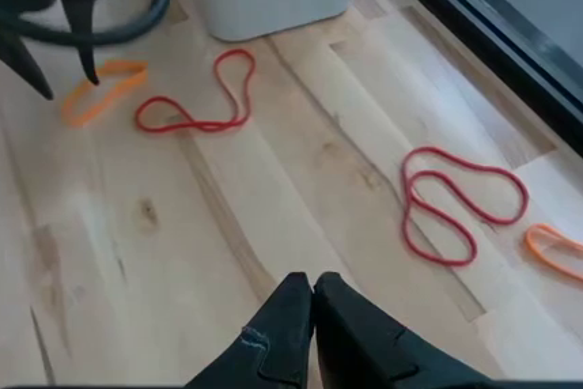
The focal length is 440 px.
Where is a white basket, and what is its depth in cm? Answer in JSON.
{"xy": [249, 7], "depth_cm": 33.0}
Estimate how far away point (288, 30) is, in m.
0.364
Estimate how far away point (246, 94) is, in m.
0.331
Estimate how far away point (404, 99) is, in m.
0.325
